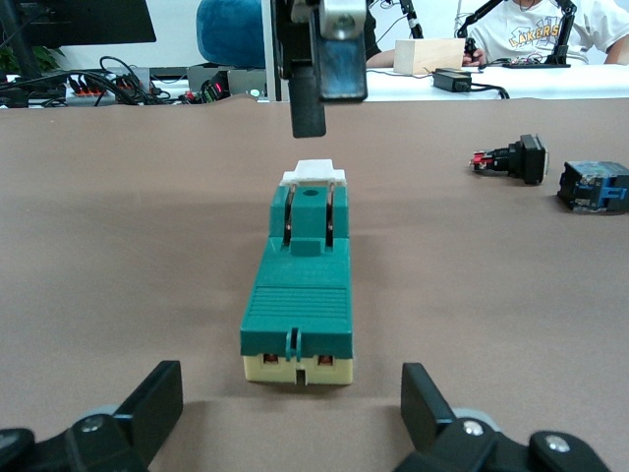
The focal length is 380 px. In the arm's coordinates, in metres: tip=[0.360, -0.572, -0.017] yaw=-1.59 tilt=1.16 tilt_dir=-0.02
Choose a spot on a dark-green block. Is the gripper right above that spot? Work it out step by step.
Dark-green block: pixel (300, 285)
Going straight down, the gripper lands at: (293, 384)
Offset right in the picture ≈ 0.004 m
Offset up in the picture ≈ 0.022 m
Picture right, in the arm's axes = (cos(yaw), sin(yaw)) = (cos(-1.59), sin(-1.59)) = (-0.019, -1.000)
Picture up, in the arm's axes = (-sin(yaw), cos(yaw)) = (1.000, -0.019)
Move = offset right × picture right + offset up × picture up = 0.004 × (-0.019, -1.000) + 0.022 × (1.000, -0.019) = (0.022, -0.004) m
Target = tip + move = (0.360, -0.572) + (0.022, -0.004) = (0.382, -0.576) m
Length of the move = √(0.022² + (-0.004)²) = 0.022 m
Lined up (within 0.02 m)? 0.022 ≥ 0.02, so no
